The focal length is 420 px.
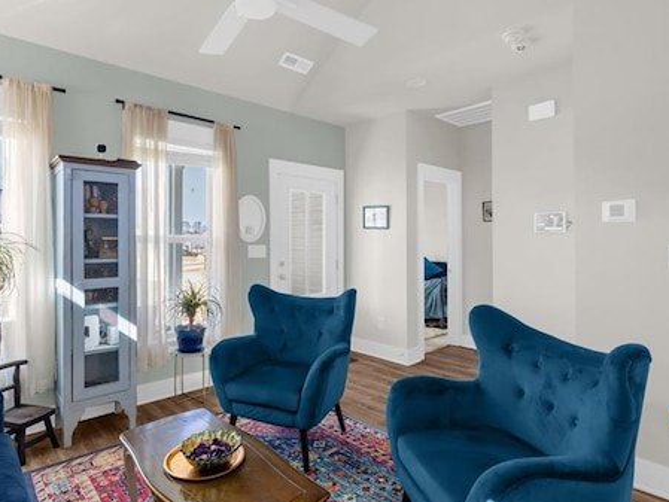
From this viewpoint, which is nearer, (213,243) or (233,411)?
(233,411)

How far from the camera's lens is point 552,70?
11.1 ft

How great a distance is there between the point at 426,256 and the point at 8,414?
527 cm

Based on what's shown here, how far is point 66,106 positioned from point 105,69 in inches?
17.4

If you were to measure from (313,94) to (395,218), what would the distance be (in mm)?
1560

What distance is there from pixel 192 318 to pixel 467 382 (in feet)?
7.47

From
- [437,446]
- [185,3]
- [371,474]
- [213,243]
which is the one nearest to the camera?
[437,446]

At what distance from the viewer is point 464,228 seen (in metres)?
5.27

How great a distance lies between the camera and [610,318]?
2.42 metres

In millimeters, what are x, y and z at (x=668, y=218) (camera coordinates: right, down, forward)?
(1733, -172, 2226)

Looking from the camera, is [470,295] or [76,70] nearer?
[76,70]

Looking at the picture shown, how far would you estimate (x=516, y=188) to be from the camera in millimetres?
3644

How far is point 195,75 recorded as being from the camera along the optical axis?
140 inches

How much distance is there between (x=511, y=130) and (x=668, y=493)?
107 inches

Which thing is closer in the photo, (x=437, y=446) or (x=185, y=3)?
(x=437, y=446)

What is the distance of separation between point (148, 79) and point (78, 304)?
1.93m

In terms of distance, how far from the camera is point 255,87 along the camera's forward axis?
3916mm

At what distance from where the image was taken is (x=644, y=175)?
2.29m

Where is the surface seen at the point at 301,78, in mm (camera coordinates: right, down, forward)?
(-328, -1694, 4040)

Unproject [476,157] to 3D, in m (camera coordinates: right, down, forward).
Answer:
(1.72, -1.15, 5.13)

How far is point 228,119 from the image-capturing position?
394cm

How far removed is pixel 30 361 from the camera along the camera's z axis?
109 inches

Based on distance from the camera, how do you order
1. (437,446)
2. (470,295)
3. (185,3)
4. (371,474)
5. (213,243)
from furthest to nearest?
(470,295) > (213,243) > (185,3) > (371,474) > (437,446)
